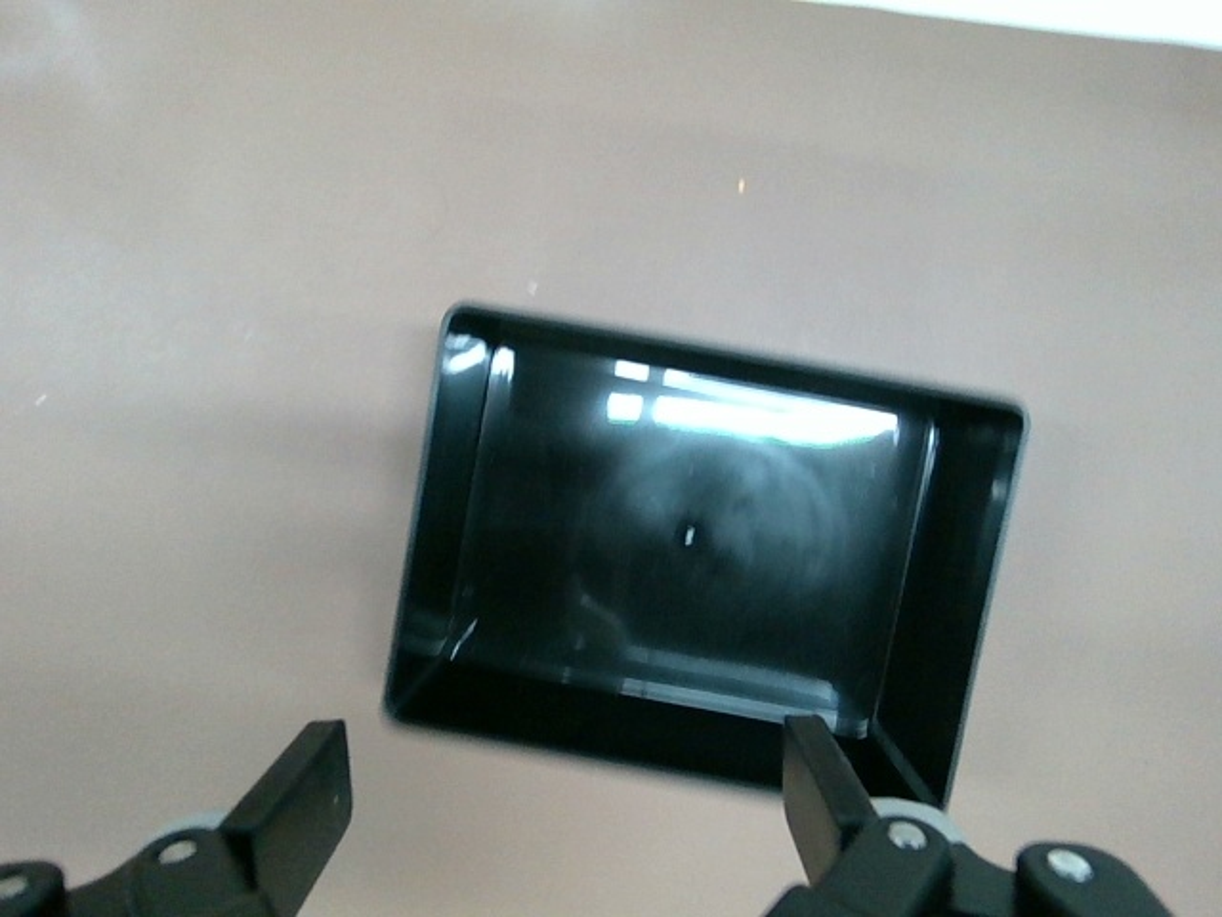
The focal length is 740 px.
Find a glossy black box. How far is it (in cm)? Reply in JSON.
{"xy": [680, 545], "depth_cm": 50.7}
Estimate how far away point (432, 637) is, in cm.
49.1
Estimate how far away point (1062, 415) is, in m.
0.494
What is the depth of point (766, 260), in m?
0.493
